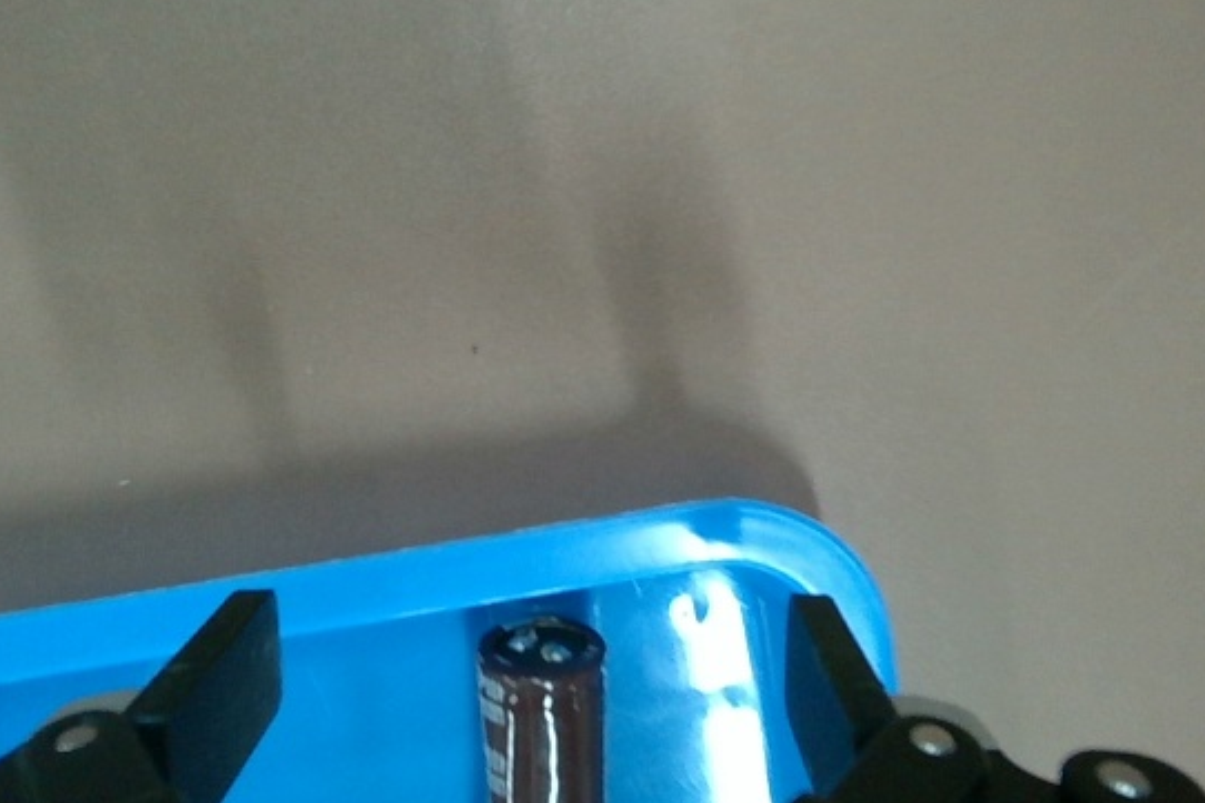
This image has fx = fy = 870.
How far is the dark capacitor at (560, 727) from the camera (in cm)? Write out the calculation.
True span ≈ 2.6 cm
Edge pixels: (483, 727), (603, 727)
Apparent span = 603 - 483 = 120 px
Distance = focal length · true span / apparent span = 870 · 2.6 / 120 = 18.9 cm
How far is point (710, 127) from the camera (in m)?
0.20
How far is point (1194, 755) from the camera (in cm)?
22.5
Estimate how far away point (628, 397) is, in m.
0.21
